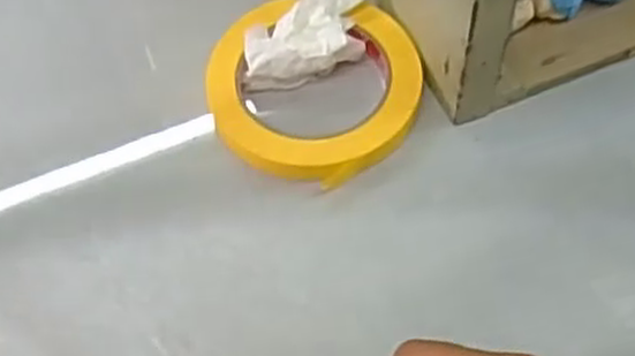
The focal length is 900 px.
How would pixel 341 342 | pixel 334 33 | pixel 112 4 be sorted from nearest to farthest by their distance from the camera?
pixel 341 342
pixel 334 33
pixel 112 4

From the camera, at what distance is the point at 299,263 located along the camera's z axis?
1.401 ft

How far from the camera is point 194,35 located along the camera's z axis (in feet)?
1.66

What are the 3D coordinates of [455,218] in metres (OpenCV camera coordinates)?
(0.066, 0.019, 0.429)

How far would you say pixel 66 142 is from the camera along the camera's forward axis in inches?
18.63

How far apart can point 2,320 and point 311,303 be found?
0.478 feet

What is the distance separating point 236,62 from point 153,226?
0.318 feet

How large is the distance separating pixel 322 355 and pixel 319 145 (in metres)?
0.10

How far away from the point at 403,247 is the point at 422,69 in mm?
98

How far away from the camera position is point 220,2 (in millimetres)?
518

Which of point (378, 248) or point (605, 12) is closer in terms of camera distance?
point (378, 248)

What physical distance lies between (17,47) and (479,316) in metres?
0.29

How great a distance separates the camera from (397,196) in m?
0.44

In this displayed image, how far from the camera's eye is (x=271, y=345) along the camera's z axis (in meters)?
0.41

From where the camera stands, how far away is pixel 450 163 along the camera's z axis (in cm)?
44.5

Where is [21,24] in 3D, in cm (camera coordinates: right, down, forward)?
(-16.9, -8.7, 50.8)

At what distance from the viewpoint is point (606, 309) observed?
15.93 inches

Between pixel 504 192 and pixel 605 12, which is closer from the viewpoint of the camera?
pixel 504 192

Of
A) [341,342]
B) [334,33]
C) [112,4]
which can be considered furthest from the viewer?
[112,4]

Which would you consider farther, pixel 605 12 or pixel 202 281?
pixel 605 12

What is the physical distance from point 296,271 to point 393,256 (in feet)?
0.15

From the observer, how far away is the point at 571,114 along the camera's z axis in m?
0.45

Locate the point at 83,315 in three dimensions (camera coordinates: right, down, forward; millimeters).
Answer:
(-110, 64, 417)
